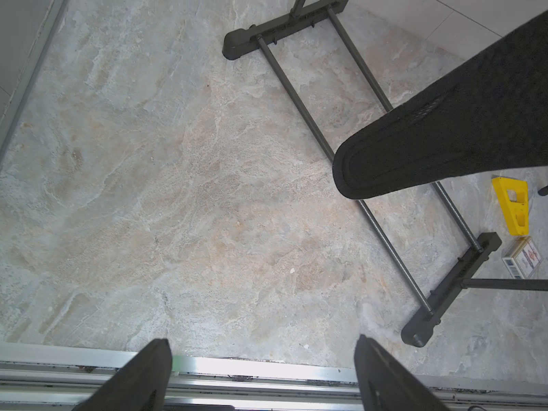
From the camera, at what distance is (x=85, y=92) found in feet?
1.05

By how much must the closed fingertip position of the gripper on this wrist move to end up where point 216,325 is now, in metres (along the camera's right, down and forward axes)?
(-0.078, 0.105, 0.222)

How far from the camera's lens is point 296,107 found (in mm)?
431

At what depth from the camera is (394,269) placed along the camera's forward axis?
431 millimetres

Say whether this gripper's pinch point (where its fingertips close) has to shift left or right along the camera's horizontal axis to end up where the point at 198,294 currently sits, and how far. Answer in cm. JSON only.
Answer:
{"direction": "left", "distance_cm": 10.3}

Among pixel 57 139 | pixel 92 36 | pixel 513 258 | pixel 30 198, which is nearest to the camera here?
pixel 30 198

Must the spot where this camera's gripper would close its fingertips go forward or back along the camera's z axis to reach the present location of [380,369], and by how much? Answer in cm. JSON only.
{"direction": "back", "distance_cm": 1.9}

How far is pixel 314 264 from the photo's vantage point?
1.252ft

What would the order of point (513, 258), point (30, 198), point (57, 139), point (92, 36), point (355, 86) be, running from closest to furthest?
point (30, 198) → point (57, 139) → point (92, 36) → point (355, 86) → point (513, 258)

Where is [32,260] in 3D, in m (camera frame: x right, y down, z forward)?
(-0.294, 0.062, 0.264)

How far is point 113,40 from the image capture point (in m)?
0.35

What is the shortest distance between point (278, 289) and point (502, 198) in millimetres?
577

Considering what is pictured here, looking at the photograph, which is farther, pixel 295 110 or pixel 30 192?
pixel 295 110

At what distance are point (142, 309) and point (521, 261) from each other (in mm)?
764

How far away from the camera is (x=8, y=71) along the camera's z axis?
0.32m

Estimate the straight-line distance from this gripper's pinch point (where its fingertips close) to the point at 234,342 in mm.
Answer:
265

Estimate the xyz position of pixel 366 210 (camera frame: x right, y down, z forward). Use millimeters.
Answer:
(169, 9, 427)

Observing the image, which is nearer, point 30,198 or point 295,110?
point 30,198

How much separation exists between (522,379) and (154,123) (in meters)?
0.84

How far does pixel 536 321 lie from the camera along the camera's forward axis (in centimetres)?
52.5

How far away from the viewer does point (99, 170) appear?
1.004ft

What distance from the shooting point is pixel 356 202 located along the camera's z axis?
1.415 feet

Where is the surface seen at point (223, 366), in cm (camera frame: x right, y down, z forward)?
(-7.0, 20.9, 30.7)

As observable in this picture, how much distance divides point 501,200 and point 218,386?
0.70 meters

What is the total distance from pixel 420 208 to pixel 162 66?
0.53m

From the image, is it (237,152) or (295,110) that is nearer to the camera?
(237,152)

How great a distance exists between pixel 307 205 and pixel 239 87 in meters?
0.22
